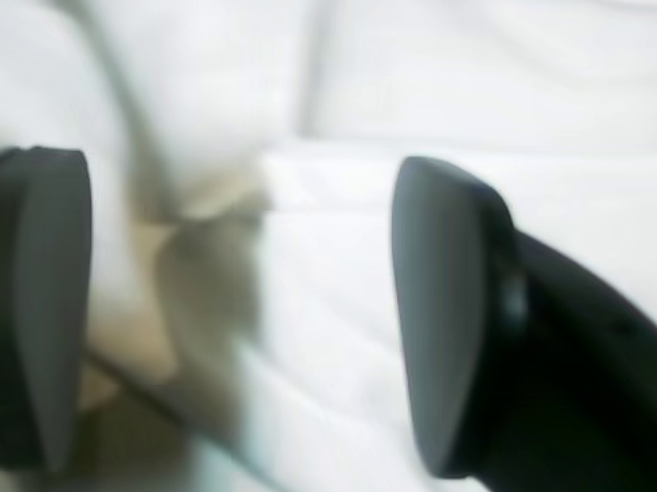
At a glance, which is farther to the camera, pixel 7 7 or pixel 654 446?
pixel 7 7

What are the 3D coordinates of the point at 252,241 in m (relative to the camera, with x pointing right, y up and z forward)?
(-0.016, 0.001, 0.154)

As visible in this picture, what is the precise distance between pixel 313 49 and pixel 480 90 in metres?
0.04

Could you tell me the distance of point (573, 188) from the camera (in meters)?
0.18

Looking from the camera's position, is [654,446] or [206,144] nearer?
[654,446]

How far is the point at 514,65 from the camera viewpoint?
0.573ft

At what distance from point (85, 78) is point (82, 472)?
0.08m

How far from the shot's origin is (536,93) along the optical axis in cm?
17.8

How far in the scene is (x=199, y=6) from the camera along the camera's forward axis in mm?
145

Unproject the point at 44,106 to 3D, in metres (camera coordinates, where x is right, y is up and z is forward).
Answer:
(-0.054, 0.026, 0.136)

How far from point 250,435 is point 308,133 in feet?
0.21

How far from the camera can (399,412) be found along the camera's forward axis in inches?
6.73

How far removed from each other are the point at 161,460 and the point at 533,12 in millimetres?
128

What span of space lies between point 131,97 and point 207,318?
4.7cm

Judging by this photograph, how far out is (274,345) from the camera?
0.16 m

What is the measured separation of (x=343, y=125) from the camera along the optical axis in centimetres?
15.9

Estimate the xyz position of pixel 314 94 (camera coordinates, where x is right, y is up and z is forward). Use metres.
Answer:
(-0.003, 0.031, 0.156)

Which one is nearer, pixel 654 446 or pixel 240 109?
pixel 654 446

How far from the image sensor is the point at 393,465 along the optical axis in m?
0.17

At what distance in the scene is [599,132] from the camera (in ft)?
0.61

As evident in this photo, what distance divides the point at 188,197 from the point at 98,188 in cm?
1.8
